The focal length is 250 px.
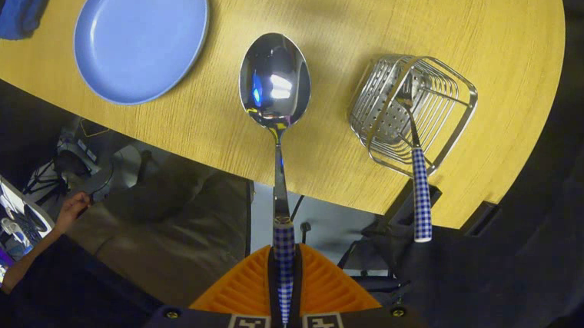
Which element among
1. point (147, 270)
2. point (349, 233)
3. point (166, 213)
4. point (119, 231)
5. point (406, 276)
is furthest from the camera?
point (349, 233)

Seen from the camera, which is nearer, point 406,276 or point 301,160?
point 301,160

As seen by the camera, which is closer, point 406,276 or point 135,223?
point 135,223

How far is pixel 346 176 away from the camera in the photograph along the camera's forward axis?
0.329 meters

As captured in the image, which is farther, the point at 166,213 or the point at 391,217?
the point at 166,213

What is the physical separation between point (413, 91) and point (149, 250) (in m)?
0.428

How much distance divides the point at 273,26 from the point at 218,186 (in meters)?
0.500

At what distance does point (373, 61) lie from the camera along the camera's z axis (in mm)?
252

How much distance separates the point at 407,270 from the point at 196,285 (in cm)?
116.6

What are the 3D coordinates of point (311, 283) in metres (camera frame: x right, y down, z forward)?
(0.009, 0.061, 0.100)

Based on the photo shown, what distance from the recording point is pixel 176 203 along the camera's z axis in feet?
1.647

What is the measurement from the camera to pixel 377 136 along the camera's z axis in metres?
0.288

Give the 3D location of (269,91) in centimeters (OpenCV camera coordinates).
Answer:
(-1.6, -5.7, 16.6)

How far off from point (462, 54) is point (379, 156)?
19.3 cm

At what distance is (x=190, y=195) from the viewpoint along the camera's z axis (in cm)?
58.5

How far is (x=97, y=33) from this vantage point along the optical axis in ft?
0.708

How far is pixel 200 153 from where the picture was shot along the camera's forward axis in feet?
1.037

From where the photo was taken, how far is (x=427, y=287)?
90.7cm

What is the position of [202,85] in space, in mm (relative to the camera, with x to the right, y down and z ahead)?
(-107, -106, 273)

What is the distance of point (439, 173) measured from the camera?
326 mm

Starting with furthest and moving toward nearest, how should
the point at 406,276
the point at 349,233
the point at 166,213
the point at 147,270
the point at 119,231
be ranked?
the point at 349,233 → the point at 406,276 → the point at 166,213 → the point at 119,231 → the point at 147,270

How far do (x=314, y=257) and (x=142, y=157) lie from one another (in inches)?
54.69
